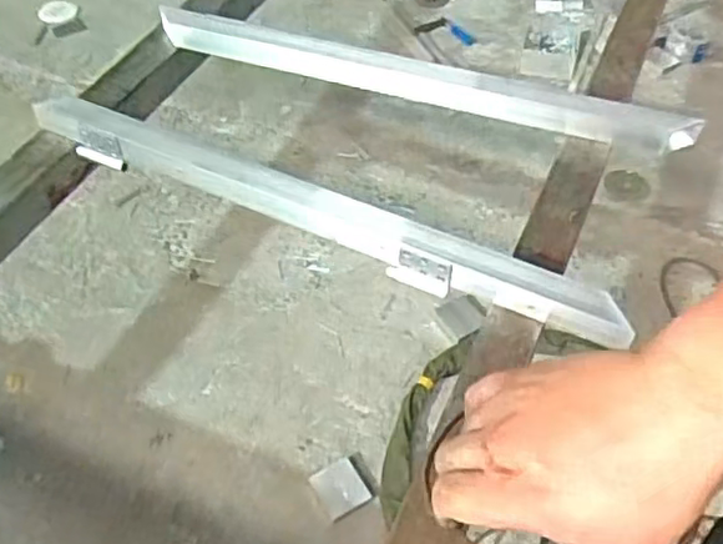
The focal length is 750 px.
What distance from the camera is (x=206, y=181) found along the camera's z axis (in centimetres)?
120.3

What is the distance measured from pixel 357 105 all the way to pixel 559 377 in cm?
180.9

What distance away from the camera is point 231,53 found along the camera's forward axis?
1.42 metres

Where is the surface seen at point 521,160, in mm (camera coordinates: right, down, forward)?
(431, -300, 2020)

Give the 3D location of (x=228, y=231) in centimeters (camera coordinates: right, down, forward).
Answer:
(-31.9, -9.7, 180.5)

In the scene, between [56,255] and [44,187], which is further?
[56,255]

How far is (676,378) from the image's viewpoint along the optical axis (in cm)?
31.4

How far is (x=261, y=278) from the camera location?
168.2 cm

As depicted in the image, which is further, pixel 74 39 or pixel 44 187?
pixel 74 39

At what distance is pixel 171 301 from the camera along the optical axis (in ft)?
5.35

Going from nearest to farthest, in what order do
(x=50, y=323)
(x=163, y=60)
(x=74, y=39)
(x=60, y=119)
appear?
1. (x=60, y=119)
2. (x=163, y=60)
3. (x=50, y=323)
4. (x=74, y=39)

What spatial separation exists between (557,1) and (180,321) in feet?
5.91

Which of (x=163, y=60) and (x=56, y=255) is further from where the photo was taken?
(x=56, y=255)

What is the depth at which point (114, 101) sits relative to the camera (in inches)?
58.35

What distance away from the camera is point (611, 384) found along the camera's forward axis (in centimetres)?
32.3

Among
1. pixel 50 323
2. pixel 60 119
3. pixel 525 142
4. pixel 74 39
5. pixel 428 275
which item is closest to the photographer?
pixel 428 275

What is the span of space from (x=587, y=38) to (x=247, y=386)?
5.285 ft

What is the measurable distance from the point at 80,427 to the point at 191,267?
16.10 inches

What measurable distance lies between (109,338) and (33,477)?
32.4 cm

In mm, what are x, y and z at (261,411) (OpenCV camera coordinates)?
(-197, 273, 1475)

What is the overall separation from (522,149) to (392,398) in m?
0.87

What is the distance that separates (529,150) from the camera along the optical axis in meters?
2.04

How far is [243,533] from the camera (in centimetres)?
132.4
